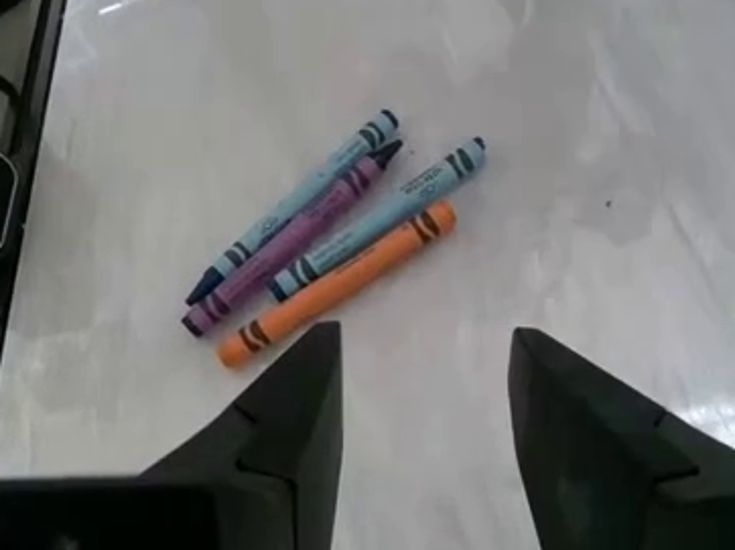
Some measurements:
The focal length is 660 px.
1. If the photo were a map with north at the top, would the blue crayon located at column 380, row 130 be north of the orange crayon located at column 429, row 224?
yes
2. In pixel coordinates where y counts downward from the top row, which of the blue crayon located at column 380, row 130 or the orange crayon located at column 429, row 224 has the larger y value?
the orange crayon
